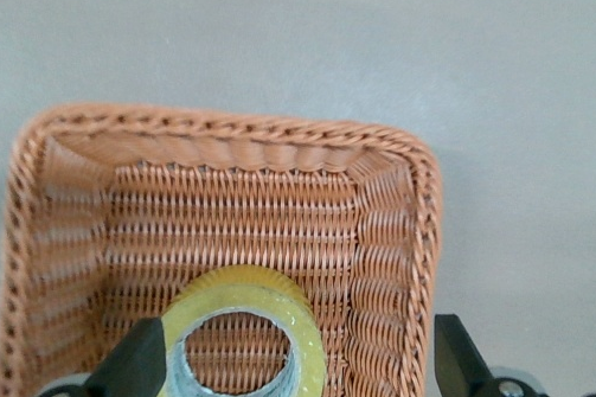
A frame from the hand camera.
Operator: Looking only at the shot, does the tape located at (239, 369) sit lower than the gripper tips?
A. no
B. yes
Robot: B.
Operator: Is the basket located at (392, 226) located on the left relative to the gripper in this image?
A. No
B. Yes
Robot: A.
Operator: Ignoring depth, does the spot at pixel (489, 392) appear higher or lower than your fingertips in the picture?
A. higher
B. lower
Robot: B.
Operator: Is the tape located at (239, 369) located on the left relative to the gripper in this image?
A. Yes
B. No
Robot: A.
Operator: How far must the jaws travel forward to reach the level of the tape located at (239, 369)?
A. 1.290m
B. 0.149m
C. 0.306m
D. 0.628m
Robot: B.
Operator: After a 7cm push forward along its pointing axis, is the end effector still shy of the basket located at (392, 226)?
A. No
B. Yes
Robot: B.
